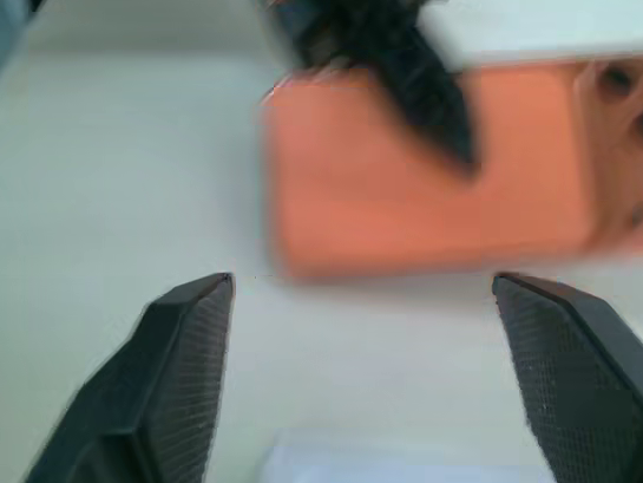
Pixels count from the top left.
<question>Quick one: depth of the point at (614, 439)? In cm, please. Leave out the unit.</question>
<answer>6.2</answer>
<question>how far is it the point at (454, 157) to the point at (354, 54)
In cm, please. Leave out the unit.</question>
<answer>5.3</answer>
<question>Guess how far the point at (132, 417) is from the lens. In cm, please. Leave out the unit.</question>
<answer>5.7</answer>
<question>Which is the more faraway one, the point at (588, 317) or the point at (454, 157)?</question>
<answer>point at (454, 157)</answer>
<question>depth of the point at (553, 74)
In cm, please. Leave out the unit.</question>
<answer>17.7</answer>
